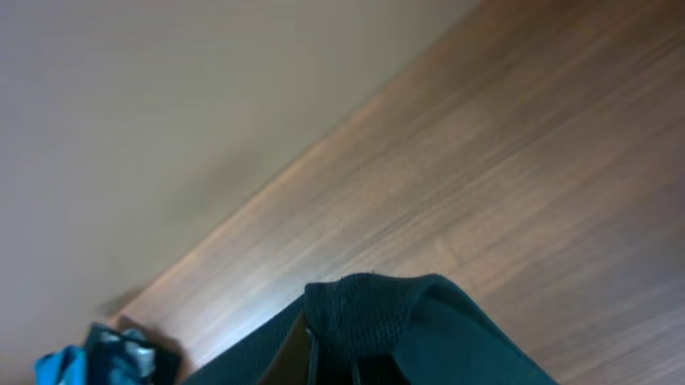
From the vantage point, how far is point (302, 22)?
460mm

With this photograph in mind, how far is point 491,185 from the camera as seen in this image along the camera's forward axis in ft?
1.660

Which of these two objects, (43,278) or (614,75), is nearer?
(614,75)

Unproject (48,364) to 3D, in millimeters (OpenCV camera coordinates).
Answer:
(-534, 318, 632)

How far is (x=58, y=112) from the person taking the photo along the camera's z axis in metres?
0.394

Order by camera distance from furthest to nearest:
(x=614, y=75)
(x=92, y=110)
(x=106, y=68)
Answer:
(x=614, y=75)
(x=92, y=110)
(x=106, y=68)

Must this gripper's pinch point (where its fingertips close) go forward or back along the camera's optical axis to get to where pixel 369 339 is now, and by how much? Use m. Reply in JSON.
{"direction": "back", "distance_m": 0.025}

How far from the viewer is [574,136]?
1.559ft

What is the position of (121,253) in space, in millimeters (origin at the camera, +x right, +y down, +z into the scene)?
(-410, 118, 650)

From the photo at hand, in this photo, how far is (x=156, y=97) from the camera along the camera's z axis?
44.2cm

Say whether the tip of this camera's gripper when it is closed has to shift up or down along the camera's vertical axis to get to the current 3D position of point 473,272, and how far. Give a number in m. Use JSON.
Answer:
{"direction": "down", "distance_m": 0.078}

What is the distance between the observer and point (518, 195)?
1.593ft

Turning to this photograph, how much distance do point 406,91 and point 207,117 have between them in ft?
1.113

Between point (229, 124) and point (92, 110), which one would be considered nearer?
point (92, 110)

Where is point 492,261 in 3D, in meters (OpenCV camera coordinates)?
(0.212, 0.097, 0.477)

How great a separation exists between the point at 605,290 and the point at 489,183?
7.47 inches

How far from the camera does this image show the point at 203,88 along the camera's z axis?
464mm

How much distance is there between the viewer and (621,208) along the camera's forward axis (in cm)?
42.8

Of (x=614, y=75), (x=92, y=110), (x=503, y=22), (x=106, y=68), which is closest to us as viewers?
(x=106, y=68)

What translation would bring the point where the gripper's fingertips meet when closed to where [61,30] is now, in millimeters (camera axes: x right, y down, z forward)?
(-271, -192, 241)

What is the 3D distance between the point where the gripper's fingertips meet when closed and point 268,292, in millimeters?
573

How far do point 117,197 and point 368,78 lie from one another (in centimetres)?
45.4

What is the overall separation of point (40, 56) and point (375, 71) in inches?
17.63

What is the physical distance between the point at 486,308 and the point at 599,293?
13.1 cm

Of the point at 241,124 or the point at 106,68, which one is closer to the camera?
the point at 106,68

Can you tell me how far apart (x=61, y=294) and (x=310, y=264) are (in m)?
0.492

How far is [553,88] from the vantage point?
505mm
